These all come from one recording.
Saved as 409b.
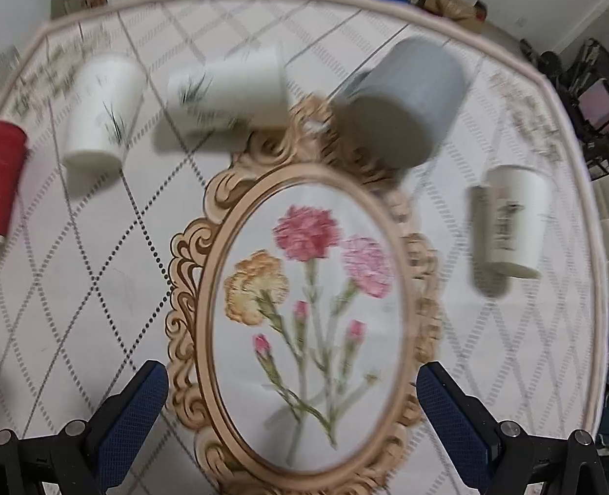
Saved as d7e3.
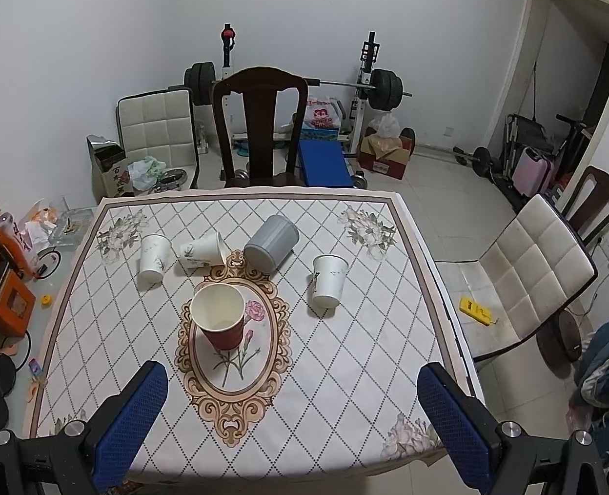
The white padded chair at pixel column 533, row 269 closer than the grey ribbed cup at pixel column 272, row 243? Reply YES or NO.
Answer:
NO
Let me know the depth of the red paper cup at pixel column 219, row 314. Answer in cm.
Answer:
46.6
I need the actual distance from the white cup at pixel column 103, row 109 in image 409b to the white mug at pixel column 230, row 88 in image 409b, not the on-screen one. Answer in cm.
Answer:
10.4
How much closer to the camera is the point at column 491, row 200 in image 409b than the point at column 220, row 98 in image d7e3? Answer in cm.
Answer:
93.4
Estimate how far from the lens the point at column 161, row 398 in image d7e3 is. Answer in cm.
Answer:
9.7
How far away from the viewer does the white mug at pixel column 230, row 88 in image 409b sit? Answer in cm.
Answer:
19.5
